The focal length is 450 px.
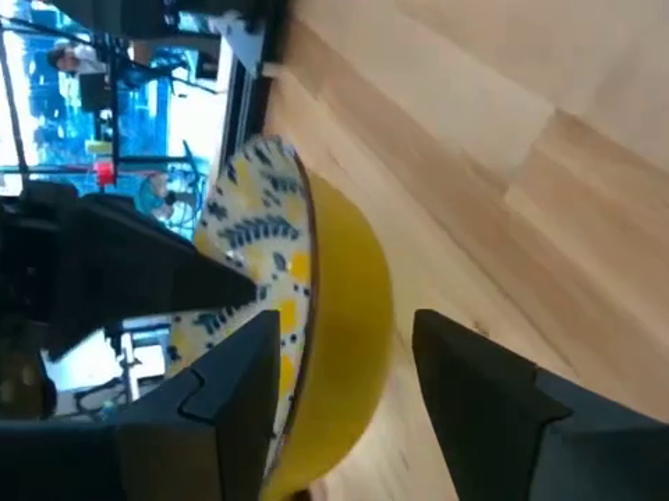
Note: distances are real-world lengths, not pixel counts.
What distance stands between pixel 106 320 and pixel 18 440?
0.15 metres

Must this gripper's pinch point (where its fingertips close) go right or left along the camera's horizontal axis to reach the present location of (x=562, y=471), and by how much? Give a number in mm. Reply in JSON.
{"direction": "right", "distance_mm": 24}

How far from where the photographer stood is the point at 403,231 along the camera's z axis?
0.27 meters

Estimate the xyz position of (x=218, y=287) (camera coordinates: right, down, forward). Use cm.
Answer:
(-5.0, 1.6, 19.0)

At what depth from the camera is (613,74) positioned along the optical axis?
0.16 m

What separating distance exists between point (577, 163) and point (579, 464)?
0.15m

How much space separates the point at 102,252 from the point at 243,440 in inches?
4.98

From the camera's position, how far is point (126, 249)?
0.17m

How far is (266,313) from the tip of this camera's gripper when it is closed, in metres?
0.02

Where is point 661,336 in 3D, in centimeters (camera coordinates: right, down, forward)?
(10.8, 2.9, 15.5)

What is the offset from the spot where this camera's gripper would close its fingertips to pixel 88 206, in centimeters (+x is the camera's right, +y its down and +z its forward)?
(-9.5, -3.6, 5.2)

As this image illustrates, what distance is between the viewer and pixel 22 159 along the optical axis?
10.663ft

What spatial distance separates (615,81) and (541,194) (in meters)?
0.05

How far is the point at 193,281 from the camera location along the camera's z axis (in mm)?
184

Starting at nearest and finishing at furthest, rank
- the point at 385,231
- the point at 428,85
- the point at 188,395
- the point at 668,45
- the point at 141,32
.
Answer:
1. the point at 188,395
2. the point at 668,45
3. the point at 428,85
4. the point at 385,231
5. the point at 141,32

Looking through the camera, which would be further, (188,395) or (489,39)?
(489,39)

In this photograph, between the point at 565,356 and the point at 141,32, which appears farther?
the point at 141,32

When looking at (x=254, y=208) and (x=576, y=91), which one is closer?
(x=576, y=91)

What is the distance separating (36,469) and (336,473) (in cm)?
39.4

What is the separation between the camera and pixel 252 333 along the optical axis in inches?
3.54

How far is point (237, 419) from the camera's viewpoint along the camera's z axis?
6.7cm

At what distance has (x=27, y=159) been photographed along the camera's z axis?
3.27 m

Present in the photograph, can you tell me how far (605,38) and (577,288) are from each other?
0.09m

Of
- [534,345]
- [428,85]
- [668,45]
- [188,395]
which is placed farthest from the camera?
[428,85]

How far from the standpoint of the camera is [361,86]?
0.30 m

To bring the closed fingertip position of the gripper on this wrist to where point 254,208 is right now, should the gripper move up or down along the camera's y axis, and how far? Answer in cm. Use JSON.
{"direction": "up", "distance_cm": 4.0}

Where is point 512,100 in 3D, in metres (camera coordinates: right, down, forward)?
(0.076, -0.064, 0.198)
